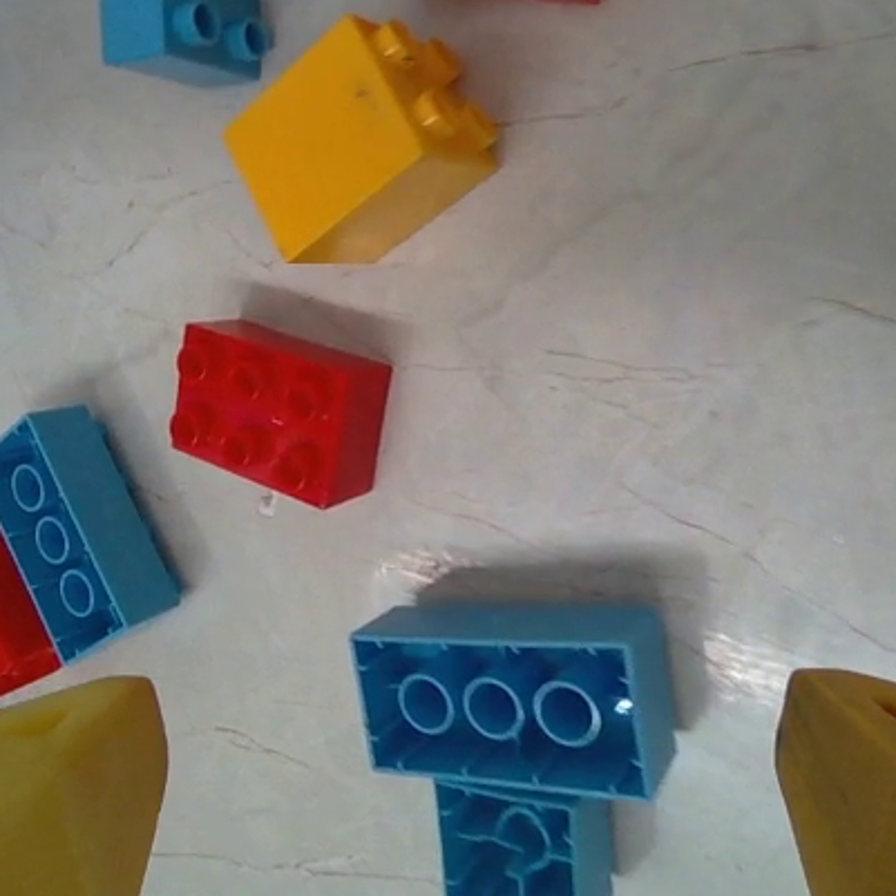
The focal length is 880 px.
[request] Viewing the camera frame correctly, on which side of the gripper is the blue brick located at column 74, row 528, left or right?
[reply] left
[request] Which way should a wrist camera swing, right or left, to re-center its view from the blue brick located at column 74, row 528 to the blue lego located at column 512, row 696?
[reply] right
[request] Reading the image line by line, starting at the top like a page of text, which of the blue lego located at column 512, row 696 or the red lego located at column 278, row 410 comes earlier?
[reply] the red lego
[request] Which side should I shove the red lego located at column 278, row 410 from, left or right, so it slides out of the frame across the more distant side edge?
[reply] left
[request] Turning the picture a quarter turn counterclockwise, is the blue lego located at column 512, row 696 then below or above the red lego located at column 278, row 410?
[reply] above
